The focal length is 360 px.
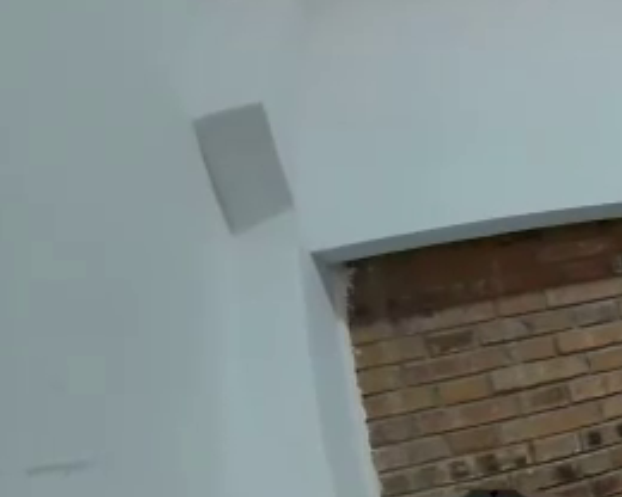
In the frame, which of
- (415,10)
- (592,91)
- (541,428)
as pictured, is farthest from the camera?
(415,10)

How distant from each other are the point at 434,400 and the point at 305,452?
1.014 feet

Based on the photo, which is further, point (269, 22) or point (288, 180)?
point (269, 22)

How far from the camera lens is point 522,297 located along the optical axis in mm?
730

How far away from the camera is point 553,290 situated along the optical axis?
70.6 cm

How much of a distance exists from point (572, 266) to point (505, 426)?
43.1 centimetres

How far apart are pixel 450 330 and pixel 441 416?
200mm

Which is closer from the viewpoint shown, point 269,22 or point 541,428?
point 541,428

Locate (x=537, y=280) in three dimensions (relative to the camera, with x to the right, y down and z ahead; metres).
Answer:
(0.516, 0.064, 0.731)

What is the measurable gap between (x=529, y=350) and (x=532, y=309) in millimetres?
100

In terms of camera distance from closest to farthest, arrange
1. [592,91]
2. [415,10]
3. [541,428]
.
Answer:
[541,428]
[592,91]
[415,10]

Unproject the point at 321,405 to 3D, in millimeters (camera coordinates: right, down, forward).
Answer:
(5, 278, 638)

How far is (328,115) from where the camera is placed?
0.912 meters

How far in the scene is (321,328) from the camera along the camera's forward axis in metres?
0.755

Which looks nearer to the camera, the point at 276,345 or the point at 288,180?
the point at 276,345

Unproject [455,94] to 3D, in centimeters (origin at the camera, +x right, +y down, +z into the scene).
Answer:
(31.7, -38.9, 82.3)

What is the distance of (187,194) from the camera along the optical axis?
0.714 metres

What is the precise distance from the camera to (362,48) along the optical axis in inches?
38.55

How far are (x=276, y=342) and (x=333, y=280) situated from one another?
0.247m

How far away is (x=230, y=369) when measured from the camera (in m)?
0.687

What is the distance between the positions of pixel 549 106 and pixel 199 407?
956 millimetres

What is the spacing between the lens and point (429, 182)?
75.6 centimetres

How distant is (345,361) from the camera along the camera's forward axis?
81.0 centimetres
